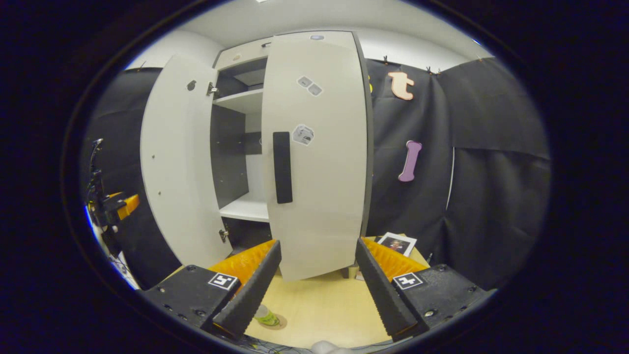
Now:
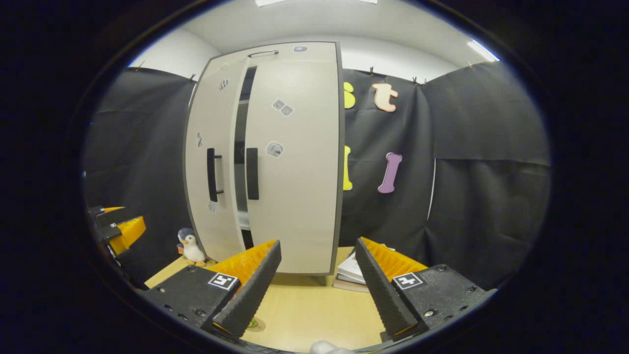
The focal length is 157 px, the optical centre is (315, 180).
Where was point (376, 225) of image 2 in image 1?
[396, 215]
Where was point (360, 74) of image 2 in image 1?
[374, 63]
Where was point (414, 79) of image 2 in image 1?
[428, 69]
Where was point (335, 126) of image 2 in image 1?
[362, 110]
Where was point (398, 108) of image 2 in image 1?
[415, 97]
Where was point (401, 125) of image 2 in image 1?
[419, 113]
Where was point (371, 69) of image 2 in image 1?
[385, 58]
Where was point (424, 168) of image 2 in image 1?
[443, 157]
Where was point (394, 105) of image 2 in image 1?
[411, 93]
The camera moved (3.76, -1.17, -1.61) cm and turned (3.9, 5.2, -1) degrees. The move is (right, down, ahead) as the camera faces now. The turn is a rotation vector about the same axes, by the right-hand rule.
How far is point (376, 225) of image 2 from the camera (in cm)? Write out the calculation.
Match in image 1: (396, 215)
Lens distortion: too large to triangulate
Estimated depth ≈ 96.2 cm
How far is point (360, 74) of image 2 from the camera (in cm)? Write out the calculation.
Match in image 1: (374, 63)
Lens distortion: too large to triangulate
Estimated depth ≈ 82.1 cm
